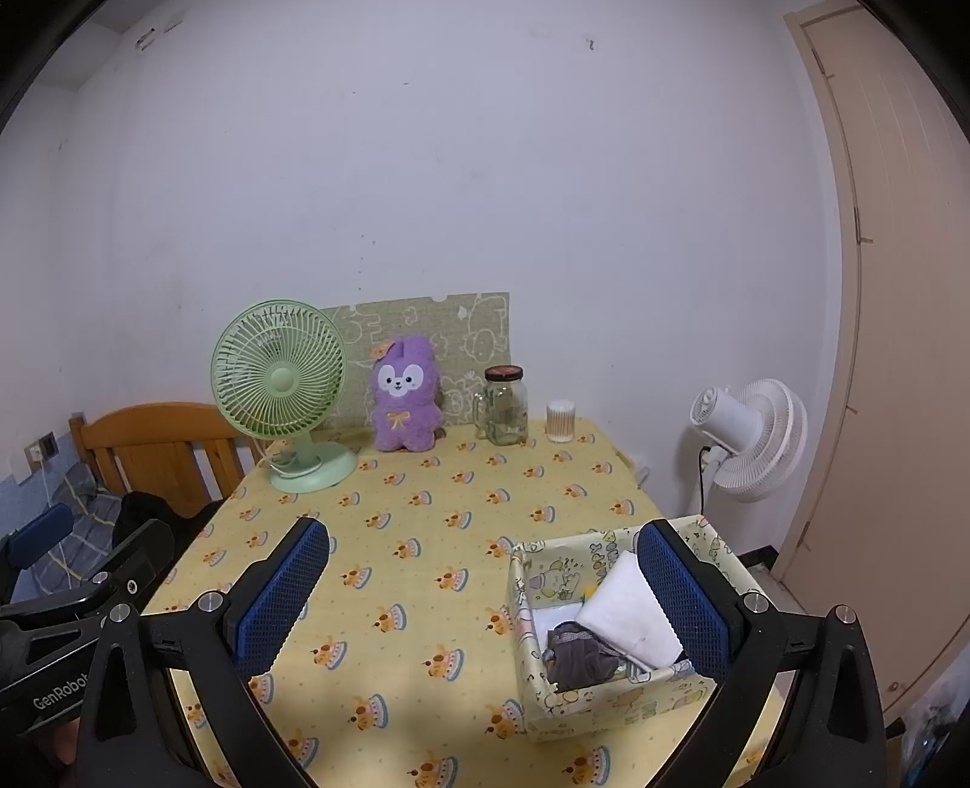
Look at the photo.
Q1. For a 9 inches opening, is the purple plush bunny narrow enough?
A1. yep

Q2. How far is the table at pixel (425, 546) away from the white folded cloth at pixel (631, 613) in inches?
A2. around 11.3 inches

Q3. how long is the purple plush bunny actually, not in the image
I need it in inches.
A3. around 8.7 inches

Q4. Report the point-to-point distance between the purple plush bunny at pixel (405, 397) and the patterned box at pixel (613, 704). I need it in inches.
A4. around 23.5 inches

